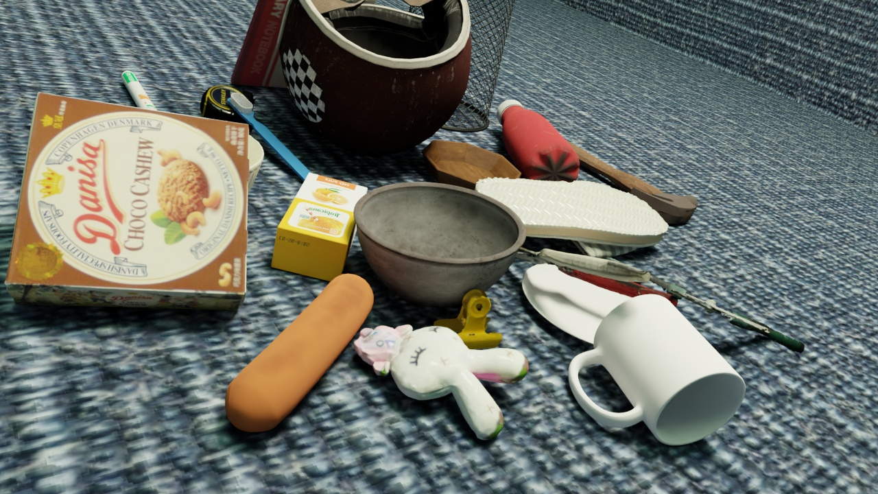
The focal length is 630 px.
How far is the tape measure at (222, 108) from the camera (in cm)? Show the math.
Edge pixels: (200, 102), (253, 102)
True size ≈ 6.3 cm
Size in the image = 253 - 200 = 53 px
Distance from the camera = focal length * true size / size in the image = 630 * 6.3 / 53 = 74.9 cm
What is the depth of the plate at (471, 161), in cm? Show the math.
Edge pixels: (422, 153), (521, 174)
True size ≈ 12.7 cm
Size in the image = sqrt((521 - 422)^2 + (174 - 153)^2) = 101 px
Distance from the camera = focal length * true size / size in the image = 630 * 12.7 / 101 = 79.2 cm
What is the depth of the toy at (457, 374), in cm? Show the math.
Edge pixels: (354, 347), (502, 413)
True size ≈ 11.5 cm
Size in the image = sqrt((502 - 354)^2 + (413 - 347)^2) = 162 px
Distance from the camera = focal length * true size / size in the image = 630 * 11.5 / 162 = 44.7 cm
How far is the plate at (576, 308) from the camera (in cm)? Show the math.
Edge pixels: (523, 275), (611, 311)
True size ≈ 9.0 cm
Size in the image = sqrt((611 - 523)^2 + (311 - 275)^2) = 95 px
Distance from the camera = focal length * true size / size in the image = 630 * 9.0 / 95 = 59.7 cm
